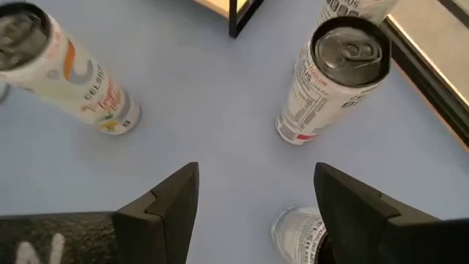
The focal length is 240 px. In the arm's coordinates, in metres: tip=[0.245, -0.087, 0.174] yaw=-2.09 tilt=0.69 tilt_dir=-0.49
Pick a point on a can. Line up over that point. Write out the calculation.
Can: pixel (47, 64)
Where the gripper would land: (249, 197)
Offset right in the picture ≈ -0.142 m
Offset up in the picture ≈ 0.077 m
Picture right, in the arm's axes = (cos(yaw), sin(yaw)) = (cos(-2.09), sin(-2.09)) = (-0.496, -0.868)
Picture up, in the arm's axes = (-sin(yaw), cos(yaw)) = (0.868, -0.496)
Move = offset right × picture right + offset up × picture up = -0.142 × (-0.496, -0.868) + 0.077 × (0.868, -0.496) = (0.137, 0.085) m
Goal = tip + move = (0.245, -0.087) + (0.137, 0.085) = (0.382, -0.002) m
Length of the move = √(0.137² + 0.085²) = 0.161 m
Already lined up (within 0.02 m)? 0.161 ≥ 0.02, so no
